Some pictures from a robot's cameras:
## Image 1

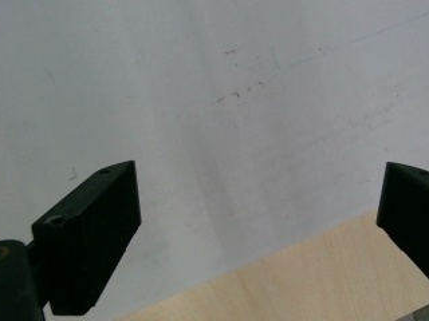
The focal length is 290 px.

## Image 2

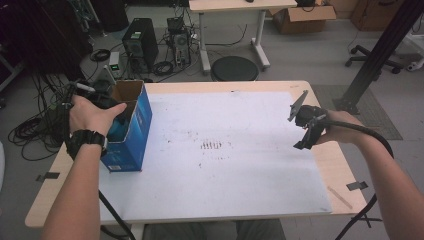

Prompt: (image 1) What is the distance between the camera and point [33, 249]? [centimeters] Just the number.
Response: 6.7

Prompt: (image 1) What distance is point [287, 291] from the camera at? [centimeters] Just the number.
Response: 22.7

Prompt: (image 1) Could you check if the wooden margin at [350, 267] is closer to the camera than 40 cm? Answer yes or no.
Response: yes

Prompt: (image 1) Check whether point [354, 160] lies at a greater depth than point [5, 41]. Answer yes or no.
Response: yes

